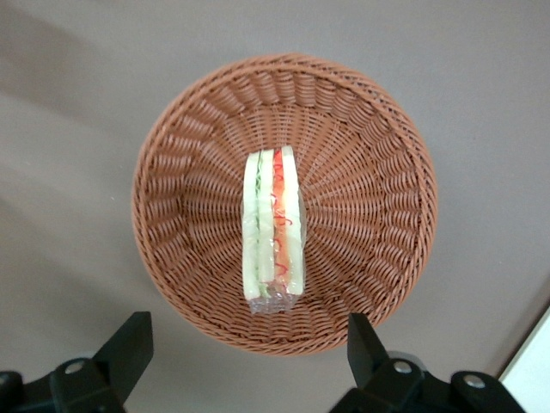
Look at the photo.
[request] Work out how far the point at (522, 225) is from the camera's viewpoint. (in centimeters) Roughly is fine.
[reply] Roughly 36 cm from the viewpoint.
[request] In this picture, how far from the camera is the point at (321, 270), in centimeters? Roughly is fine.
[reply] 37 cm, roughly.
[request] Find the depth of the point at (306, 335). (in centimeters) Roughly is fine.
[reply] 35 cm, roughly.
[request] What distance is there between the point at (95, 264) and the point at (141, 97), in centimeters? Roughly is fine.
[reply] Around 20 cm, point to point.
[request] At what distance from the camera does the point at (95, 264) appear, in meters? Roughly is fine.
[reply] Maybe 0.40 m.
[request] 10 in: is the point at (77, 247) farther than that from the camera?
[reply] yes
